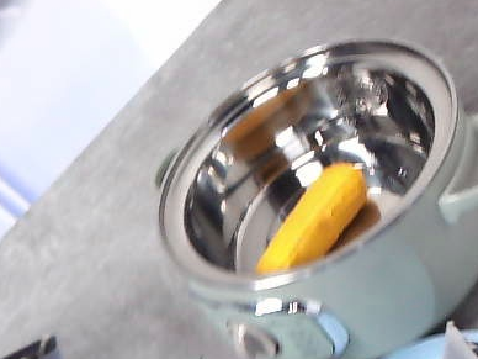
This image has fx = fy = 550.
> Which should a helper touch first if told to work through the objects from left to right in this photo, the yellow-orange corn at (x=318, y=214) or the steamer at (x=408, y=284)?
(a) the yellow-orange corn (b) the steamer
(a)
> If a plan requires the steamer at (x=408, y=284) to be left of the gripper in the camera view, is that requirement met?
(a) yes (b) no
(b)
> If you covered the left half of this photo with your hand, would most of the yellow-orange corn at (x=318, y=214) still be visible?
(a) yes (b) no
(a)
